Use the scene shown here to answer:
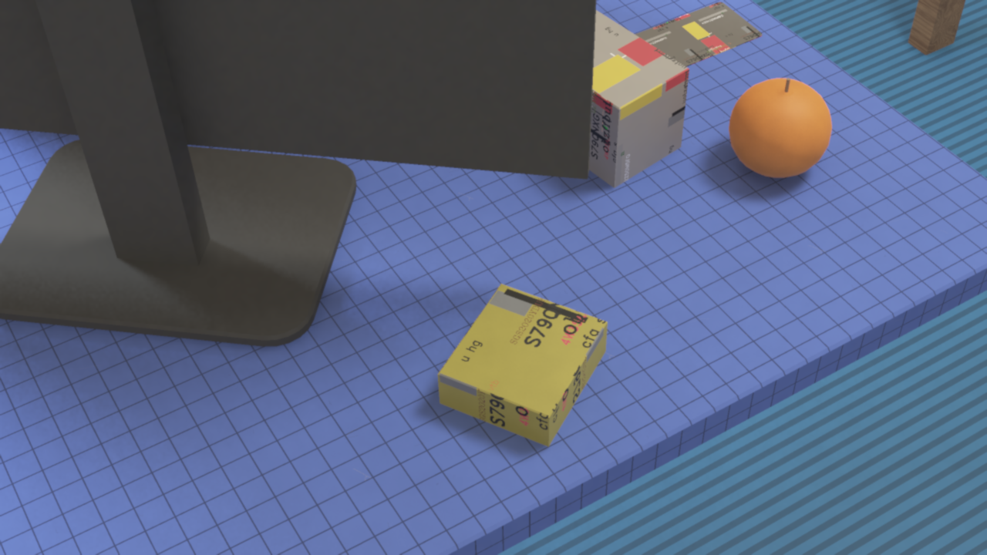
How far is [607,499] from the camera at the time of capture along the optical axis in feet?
5.44

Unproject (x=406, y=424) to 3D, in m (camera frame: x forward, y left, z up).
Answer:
(0.778, 0.051, -0.086)

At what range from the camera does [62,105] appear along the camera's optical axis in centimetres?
81.0

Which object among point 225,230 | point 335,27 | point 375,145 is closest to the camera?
point 335,27

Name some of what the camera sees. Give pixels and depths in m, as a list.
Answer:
- card (701, 34): 1.035 m

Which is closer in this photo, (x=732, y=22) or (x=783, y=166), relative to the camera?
(x=783, y=166)

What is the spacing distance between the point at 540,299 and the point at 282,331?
0.16 m

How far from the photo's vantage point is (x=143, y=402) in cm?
79.3

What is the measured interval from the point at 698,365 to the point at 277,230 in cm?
29.0

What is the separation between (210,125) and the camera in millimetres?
803

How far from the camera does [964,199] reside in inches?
35.49

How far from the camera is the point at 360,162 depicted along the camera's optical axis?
940 millimetres

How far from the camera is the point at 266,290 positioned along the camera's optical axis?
841 mm

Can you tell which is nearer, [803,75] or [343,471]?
[343,471]

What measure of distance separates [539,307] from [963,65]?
5.521 feet

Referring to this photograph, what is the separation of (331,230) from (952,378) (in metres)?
1.17

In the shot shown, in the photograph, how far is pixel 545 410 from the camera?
2.451 ft

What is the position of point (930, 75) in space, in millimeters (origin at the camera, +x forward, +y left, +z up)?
(2235, -733, 340)
